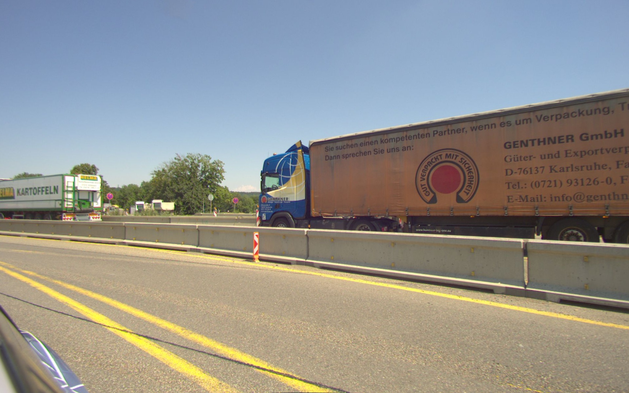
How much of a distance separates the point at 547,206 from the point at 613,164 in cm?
158

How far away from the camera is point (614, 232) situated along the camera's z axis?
25.3 feet

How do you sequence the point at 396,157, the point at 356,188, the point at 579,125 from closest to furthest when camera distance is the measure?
the point at 579,125 < the point at 396,157 < the point at 356,188

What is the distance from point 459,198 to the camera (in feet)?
31.4

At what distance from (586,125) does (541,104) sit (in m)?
1.11

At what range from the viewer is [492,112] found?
30.1ft

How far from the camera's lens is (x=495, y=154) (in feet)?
30.0

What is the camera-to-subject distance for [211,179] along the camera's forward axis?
7996 cm

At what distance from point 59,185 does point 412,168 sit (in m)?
22.6

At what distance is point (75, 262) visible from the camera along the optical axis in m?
7.97

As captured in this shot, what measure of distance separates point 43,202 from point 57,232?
11.2 m

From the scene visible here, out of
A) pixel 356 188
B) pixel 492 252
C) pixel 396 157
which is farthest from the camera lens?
pixel 356 188

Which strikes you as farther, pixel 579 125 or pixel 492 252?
pixel 579 125

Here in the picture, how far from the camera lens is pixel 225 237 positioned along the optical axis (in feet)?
28.9

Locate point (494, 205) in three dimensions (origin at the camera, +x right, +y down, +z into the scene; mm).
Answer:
(5112, 271, 9024)

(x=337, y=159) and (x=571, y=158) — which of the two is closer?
(x=571, y=158)

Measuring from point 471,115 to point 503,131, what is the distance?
0.98 meters

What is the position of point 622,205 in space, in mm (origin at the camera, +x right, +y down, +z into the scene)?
(7235, 221, 7563)

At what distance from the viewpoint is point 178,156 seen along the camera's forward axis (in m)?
77.6

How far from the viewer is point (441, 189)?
32.5 ft

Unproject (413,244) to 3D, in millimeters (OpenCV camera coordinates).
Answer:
(1807, 825, 5674)

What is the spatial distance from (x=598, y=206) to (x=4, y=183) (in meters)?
35.4

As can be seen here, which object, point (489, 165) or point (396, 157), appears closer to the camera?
point (489, 165)
